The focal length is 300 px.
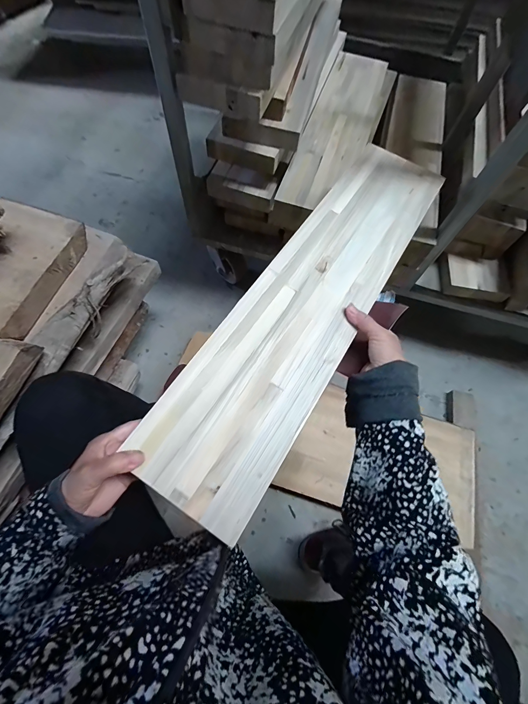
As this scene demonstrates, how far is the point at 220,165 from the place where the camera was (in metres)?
0.70

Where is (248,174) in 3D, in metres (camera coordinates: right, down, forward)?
(-0.037, -0.413, 0.704)

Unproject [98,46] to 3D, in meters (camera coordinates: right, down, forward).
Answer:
(-0.789, -1.454, 1.444)

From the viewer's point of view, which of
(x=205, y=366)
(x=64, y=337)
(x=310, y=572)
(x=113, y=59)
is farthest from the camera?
(x=113, y=59)

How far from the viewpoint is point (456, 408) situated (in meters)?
0.85

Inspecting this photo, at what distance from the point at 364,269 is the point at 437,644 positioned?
38.4 cm

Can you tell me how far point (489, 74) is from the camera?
0.65 meters

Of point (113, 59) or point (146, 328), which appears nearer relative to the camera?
point (146, 328)

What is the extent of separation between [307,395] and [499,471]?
2.657ft

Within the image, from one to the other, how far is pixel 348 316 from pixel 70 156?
139.5 centimetres

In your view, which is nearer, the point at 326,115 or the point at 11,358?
the point at 11,358

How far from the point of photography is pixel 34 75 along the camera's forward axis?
1.48 meters

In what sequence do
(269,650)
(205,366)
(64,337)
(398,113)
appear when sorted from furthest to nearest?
(398,113), (64,337), (205,366), (269,650)

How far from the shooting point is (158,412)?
1.072 feet

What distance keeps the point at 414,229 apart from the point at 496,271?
1.567 ft

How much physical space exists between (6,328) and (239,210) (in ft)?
1.83

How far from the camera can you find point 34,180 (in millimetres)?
1174

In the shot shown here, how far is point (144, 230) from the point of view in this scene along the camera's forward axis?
1.09m

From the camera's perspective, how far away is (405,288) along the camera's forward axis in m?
0.79

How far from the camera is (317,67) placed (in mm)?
684

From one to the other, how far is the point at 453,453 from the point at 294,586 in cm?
49.5

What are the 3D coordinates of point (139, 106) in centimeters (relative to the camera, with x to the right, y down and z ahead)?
(-51.2, -100.7, 124.3)

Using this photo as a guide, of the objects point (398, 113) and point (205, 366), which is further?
point (398, 113)
